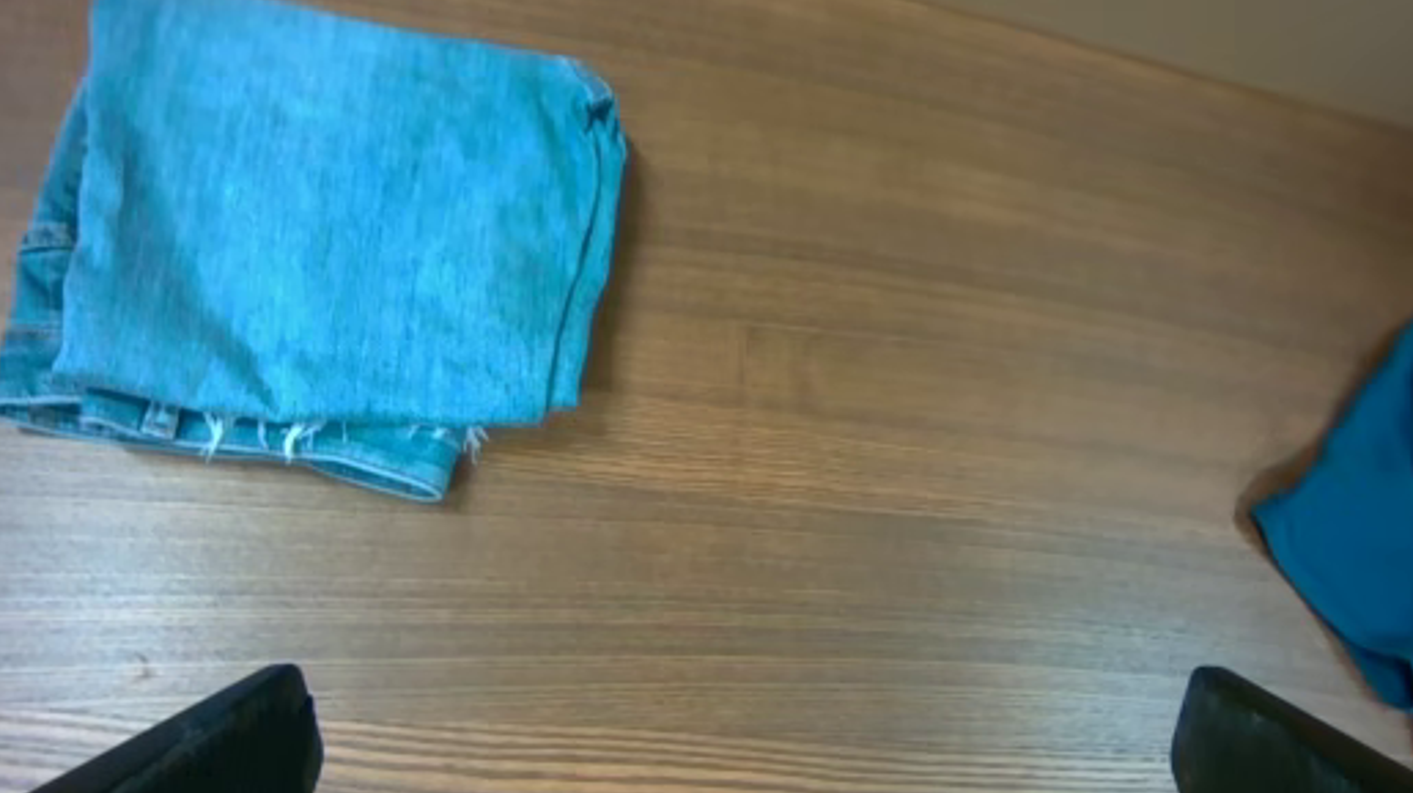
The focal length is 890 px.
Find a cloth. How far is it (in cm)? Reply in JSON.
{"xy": [316, 248], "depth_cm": 41.8}
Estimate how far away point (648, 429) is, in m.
0.471
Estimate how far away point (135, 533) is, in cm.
38.7
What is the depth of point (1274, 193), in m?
0.677
